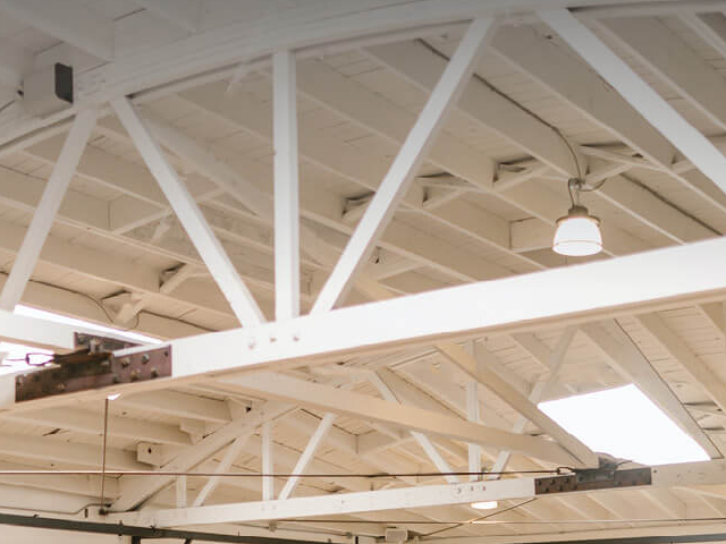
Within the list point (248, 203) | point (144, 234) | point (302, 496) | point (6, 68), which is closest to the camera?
point (6, 68)

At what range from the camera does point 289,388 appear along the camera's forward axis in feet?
20.6

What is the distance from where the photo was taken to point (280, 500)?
10.5m

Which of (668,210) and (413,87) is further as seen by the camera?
(668,210)

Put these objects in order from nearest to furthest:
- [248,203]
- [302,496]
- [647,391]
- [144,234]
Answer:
[248,203] < [144,234] < [647,391] < [302,496]

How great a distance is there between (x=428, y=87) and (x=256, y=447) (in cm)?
748

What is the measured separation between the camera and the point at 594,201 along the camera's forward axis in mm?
7219

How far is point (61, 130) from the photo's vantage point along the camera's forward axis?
207 inches

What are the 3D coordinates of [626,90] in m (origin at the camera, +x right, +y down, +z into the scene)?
(0.81, -0.56, 3.96)

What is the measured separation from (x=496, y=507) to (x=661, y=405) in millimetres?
3896

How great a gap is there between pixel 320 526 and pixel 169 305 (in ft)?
21.3

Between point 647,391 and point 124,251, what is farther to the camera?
point 647,391

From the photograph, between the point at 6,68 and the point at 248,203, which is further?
the point at 248,203

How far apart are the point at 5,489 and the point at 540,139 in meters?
7.20

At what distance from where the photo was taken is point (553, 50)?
5.13 m

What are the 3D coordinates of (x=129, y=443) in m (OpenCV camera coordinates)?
(-2.32, 1.71, 11.78)

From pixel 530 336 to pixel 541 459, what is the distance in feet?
3.78

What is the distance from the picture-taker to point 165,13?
15.2 ft

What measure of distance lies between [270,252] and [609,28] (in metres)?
3.15

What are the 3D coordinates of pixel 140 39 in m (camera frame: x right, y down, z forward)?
(-0.91, -0.94, 4.95)

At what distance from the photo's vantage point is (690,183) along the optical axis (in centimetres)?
596

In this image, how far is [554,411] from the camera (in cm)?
1173

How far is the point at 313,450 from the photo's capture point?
382 inches
